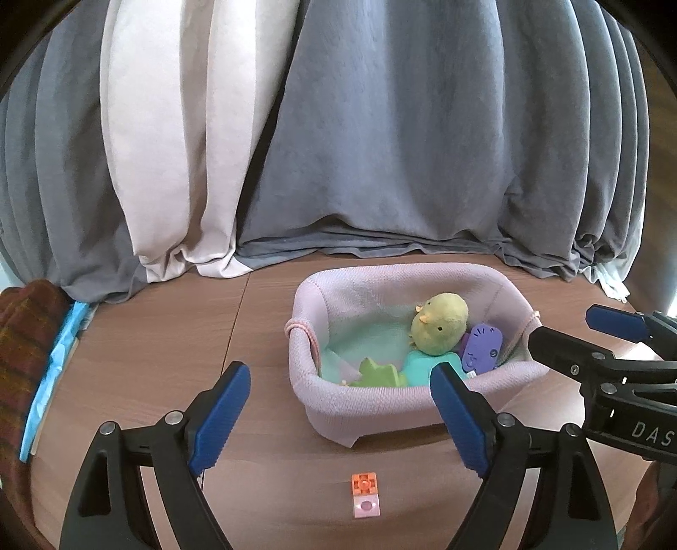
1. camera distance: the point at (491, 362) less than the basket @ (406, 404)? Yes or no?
No.
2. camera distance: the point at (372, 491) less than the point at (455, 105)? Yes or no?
Yes.
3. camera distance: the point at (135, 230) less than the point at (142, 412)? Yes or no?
No.
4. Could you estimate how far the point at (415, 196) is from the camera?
Depth: 449 mm.
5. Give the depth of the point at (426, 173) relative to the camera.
414 mm, roughly.
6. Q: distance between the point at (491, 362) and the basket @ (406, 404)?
Looks like 138 mm.
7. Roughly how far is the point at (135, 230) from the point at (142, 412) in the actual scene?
I'd say 250 mm.
